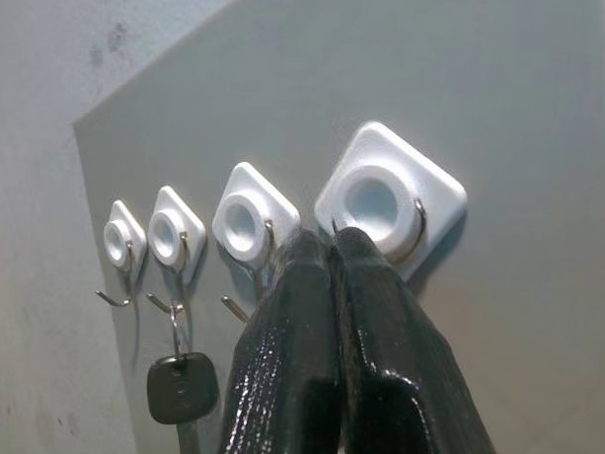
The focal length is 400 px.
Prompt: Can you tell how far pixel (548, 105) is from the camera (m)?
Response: 0.101 m

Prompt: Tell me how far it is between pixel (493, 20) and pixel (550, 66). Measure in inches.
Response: 0.8 in

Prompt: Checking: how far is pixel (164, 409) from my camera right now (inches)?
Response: 7.5 in

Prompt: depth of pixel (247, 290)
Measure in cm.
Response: 19.2 cm

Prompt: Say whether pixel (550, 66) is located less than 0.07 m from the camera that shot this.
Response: no

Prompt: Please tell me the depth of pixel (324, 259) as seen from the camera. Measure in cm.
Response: 8.0 cm

